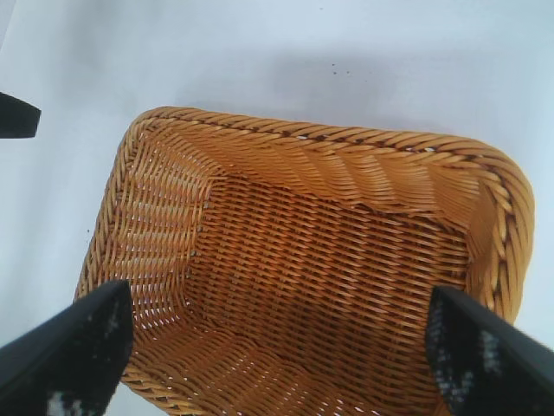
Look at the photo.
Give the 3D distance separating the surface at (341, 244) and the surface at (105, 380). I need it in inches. 8.7 in
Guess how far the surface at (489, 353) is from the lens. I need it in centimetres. 9.1 cm
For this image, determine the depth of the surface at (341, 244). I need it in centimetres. 31.0 cm
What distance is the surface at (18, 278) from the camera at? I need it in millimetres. 490 mm
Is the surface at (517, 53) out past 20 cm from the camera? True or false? true
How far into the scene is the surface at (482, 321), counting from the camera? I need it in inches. 3.8 in
